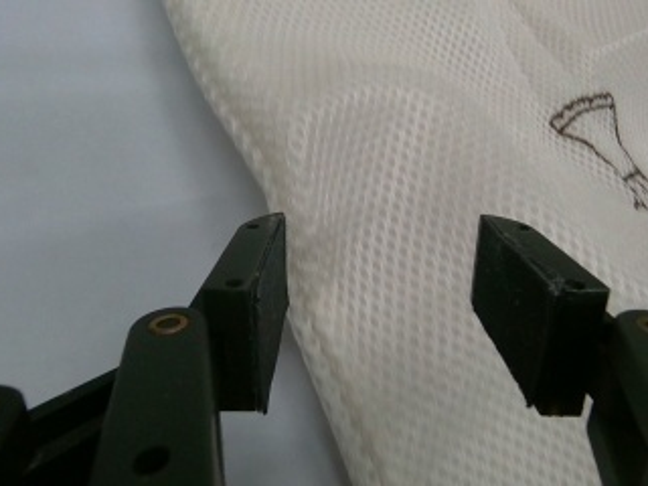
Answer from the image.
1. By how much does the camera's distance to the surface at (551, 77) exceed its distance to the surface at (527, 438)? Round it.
The surface at (551, 77) is 11 cm farther back.
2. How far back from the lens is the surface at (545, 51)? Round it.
Around 26 cm.
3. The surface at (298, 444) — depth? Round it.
It's 15 cm away.
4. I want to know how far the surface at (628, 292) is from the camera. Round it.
Its depth is about 18 cm.
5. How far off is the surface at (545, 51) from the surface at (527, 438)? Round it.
Around 22 cm.
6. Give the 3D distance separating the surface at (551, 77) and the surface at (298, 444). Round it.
Roughly 24 cm in a straight line.
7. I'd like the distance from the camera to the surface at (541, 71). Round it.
About 25 cm.
